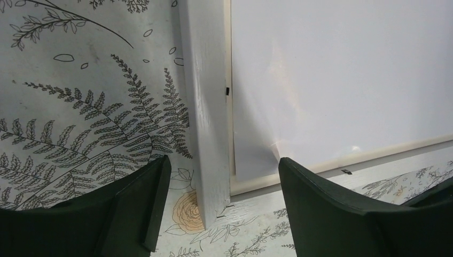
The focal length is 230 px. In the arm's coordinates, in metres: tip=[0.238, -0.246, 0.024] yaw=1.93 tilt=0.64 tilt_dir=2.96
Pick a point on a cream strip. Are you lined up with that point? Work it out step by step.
Cream strip: at (374, 150)
Going straight down, the gripper lands at: (224, 159)
Gap right in the image ≈ 0.140 m
Gap up in the image ≈ -0.015 m (measured in the arm's xy plane; from this camera angle, the point appears above the landing spot)
Image right, in the arm's axes = (cos(yaw), sin(yaw)) = (cos(1.93), sin(1.93)) = (-0.352, 0.936)
Image up, in the arm's axes = (-sin(yaw), cos(yaw)) = (-0.936, -0.352)
Move = gap right × image right + gap up × image up = 0.140 × (-0.352, 0.936) + (-0.015) × (-0.936, -0.352) = (-0.035, 0.136) m
New position = tip + move = (0.238, -0.246) + (-0.035, 0.136) = (0.203, -0.110) m
Distance to move = √((-0.035)² + 0.136²) = 0.140 m
Lined up (within 0.02 m)? 0.140 ≥ 0.02, so no
